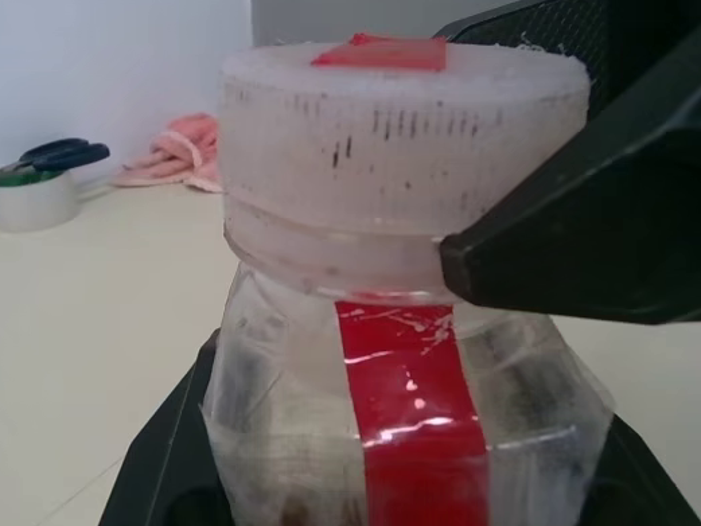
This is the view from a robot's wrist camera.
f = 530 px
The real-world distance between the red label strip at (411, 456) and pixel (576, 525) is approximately 23 millimetres.
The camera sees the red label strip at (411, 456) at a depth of 55 millimetres.
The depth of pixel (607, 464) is 61 millimetres.
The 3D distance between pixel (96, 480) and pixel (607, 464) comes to 244 millimetres.
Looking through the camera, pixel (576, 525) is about 61 millimetres away.
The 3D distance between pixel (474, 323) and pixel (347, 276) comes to 16 millimetres.
